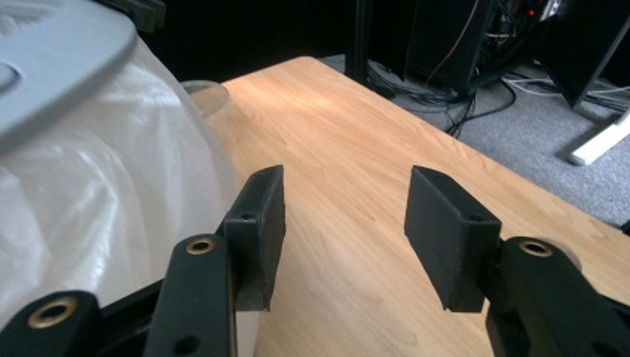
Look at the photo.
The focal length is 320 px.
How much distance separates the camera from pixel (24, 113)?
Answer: 81 millimetres
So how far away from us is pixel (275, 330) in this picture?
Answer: 277 millimetres
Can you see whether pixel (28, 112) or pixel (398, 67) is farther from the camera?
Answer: pixel (398, 67)
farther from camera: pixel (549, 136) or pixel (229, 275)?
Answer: pixel (549, 136)
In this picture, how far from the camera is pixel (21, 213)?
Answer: 81 millimetres
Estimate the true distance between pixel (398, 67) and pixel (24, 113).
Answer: 1679 millimetres
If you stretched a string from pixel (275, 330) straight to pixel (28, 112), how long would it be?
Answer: 248 millimetres
